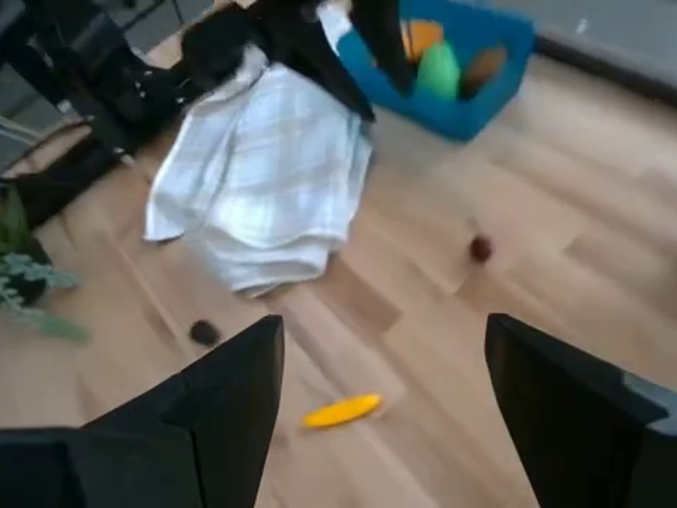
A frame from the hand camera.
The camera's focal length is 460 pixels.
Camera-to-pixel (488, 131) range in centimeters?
48.1
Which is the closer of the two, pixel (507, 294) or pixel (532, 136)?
pixel (507, 294)
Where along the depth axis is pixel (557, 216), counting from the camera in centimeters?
41.3
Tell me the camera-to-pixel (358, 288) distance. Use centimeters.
43.7
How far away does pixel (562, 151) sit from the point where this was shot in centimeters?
44.3
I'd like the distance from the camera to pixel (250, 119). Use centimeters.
55.2
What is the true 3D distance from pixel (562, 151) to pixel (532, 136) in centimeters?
3.5
